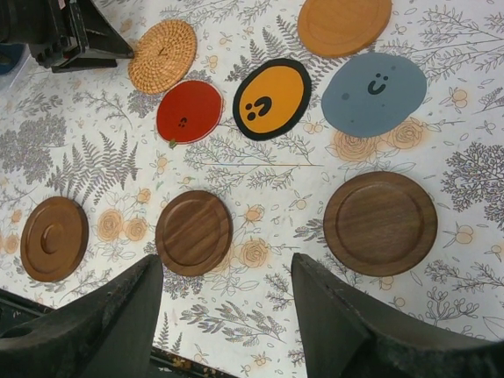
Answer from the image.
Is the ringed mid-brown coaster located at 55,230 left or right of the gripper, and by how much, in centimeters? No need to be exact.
left by 22 centimeters
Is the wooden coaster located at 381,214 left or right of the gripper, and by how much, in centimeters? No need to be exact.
right by 13 centimeters
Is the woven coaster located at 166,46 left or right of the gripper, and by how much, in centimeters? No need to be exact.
left by 8 centimeters
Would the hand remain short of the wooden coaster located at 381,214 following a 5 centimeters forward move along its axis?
yep
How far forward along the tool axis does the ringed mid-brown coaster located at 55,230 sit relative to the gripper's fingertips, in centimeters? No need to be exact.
21 centimeters
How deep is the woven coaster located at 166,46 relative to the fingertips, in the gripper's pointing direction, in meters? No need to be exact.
0.38 meters
